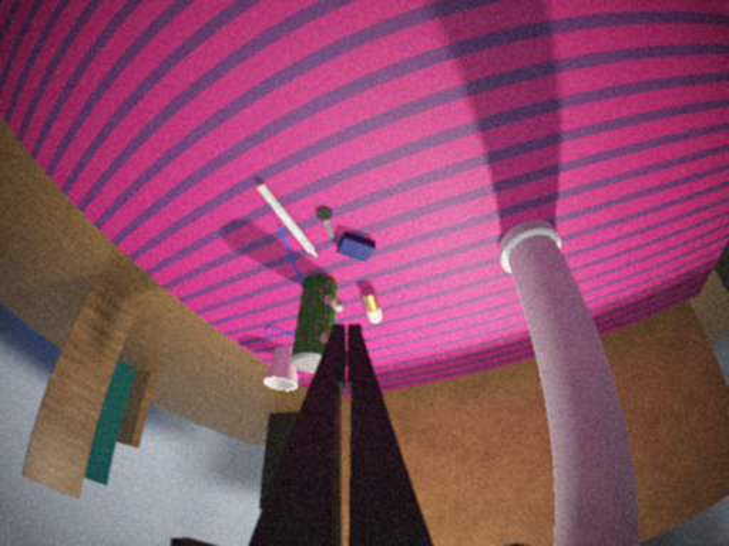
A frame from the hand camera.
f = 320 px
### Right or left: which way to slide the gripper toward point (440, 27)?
right

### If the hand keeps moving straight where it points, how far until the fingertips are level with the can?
5.5in

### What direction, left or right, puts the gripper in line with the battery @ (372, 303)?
right

